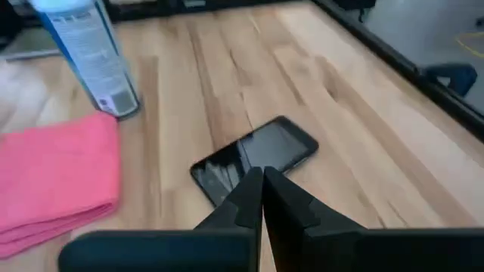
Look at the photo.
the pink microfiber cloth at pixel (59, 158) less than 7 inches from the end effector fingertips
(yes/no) no
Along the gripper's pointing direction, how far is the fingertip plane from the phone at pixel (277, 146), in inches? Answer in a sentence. Moving straight along its axis, the tool tip reaches the level of the phone after 8 inches.
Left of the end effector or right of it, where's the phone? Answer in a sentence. Horizontally, the phone is offset from the gripper to the right.
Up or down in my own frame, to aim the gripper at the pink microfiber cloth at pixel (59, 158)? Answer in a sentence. In the gripper frame, the vertical direction toward the pink microfiber cloth at pixel (59, 158) is down.
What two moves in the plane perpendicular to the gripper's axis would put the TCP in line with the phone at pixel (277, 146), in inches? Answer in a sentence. In the gripper frame, pointing the fingers straight at the phone at pixel (277, 146) calls for a shift of 1 inch to the right and 3 inches down.
